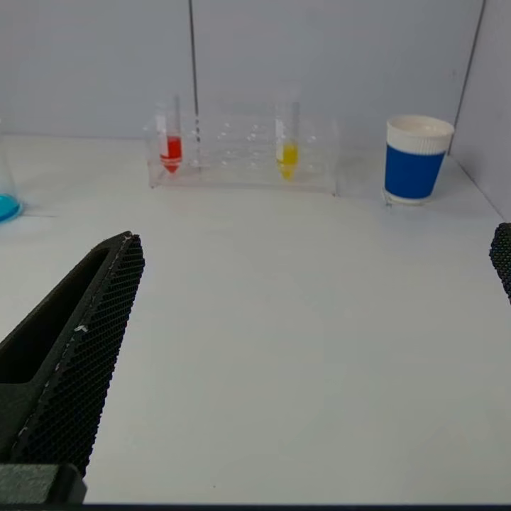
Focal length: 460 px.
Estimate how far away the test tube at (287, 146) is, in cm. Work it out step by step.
Physical size ≈ 9.2 cm
Edges: (287, 103), (287, 179)
Size in pixels = 179 - 103 = 76 px
Depth = focal length × physical size / size in pixels = 460 × 9.2 / 76 = 55.7 cm
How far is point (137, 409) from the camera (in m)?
0.30
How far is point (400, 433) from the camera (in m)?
0.29
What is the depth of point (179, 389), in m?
0.32
